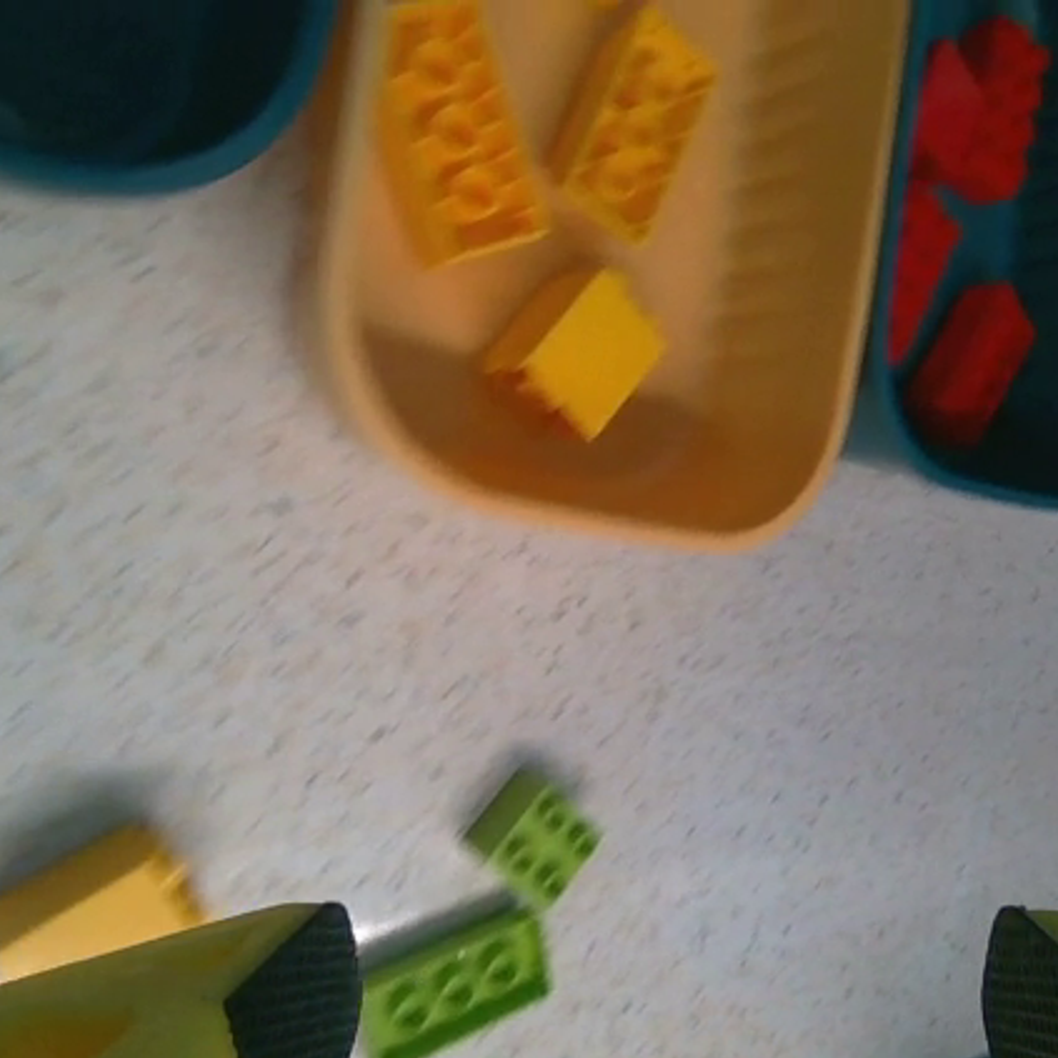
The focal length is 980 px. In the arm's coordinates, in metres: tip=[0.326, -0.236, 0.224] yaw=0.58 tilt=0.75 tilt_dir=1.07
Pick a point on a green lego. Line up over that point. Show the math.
Green lego: pixel (534, 836)
Spot straight below the gripper: (174, 639)
Offset right in the image ≈ 0.097 m
Offset up in the image ≈ -0.072 m
Image right, in the arm's axes = (cos(yaw), sin(yaw)) = (cos(0.58), sin(0.58)) = (0.836, 0.548)
Image up, in the arm's axes = (-sin(yaw), cos(yaw)) = (-0.548, 0.836)
Move = offset right × image right + offset up × image up = 0.097 × (0.836, 0.548) + (-0.072) × (-0.548, 0.836) = (0.121, -0.007) m
Target = tip + move = (0.326, -0.236) + (0.121, -0.007) = (0.447, -0.243) m
Length of the move = √(0.121² + (-0.007)²) = 0.121 m
Lined up before moving (within 0.02 m)? 0.121 ≥ 0.02, so no
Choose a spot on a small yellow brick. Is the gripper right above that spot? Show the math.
Small yellow brick: pixel (121, 894)
Spot straight below the gripper: (174, 639)
Offset right in the image ≈ -0.022 m
Offset up in the image ≈ -0.054 m
Image right, in the arm's axes = (cos(yaw), sin(yaw)) = (cos(0.58), sin(0.58)) = (0.836, 0.548)
Image up, in the arm's axes = (-sin(yaw), cos(yaw)) = (-0.548, 0.836)
Move = offset right × image right + offset up × image up = -0.022 × (0.836, 0.548) + (-0.054) × (-0.548, 0.836) = (0.011, -0.057) m
Target = tip + move = (0.326, -0.236) + (0.011, -0.057) = (0.337, -0.293) m
Length of the move = √(0.011² + (-0.057)²) = 0.058 m
Lined up (within 0.02 m)? 0.058 ≥ 0.02, so no
